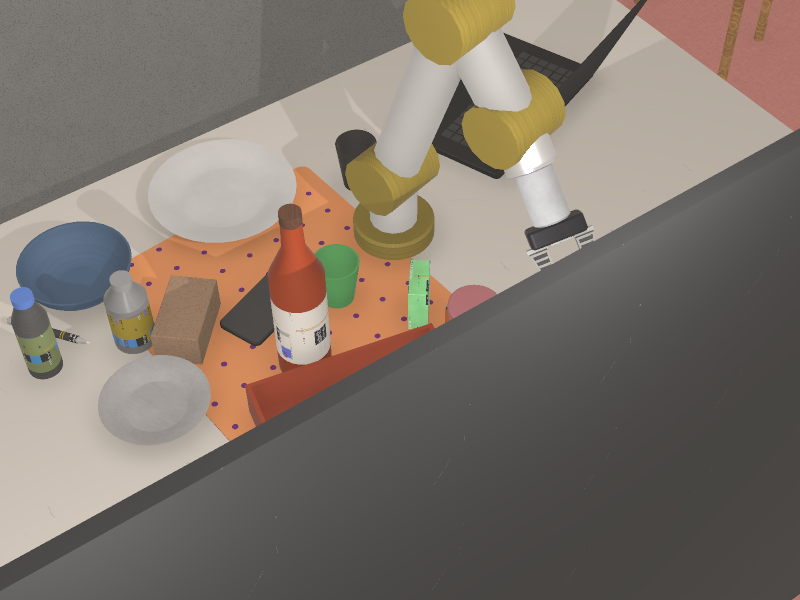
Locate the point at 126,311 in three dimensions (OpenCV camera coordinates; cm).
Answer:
(-37.9, 1.6, 179.4)

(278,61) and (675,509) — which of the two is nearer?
(675,509)

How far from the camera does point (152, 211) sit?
79.56 inches

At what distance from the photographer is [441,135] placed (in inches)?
84.55

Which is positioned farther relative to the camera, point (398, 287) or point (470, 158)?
point (470, 158)

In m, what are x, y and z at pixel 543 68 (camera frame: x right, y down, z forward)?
(0.250, -0.404, 2.259)

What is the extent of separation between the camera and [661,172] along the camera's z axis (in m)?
2.10

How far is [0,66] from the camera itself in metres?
1.97

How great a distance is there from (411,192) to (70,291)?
53.2 centimetres

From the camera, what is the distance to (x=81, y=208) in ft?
6.76

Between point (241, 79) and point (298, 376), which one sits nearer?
point (298, 376)

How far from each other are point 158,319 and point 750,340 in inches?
31.86

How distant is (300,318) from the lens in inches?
67.74

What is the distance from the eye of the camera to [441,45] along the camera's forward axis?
1.59m

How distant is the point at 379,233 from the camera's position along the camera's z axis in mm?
1966

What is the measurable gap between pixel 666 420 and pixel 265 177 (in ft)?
2.63

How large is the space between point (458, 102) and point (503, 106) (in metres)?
0.54
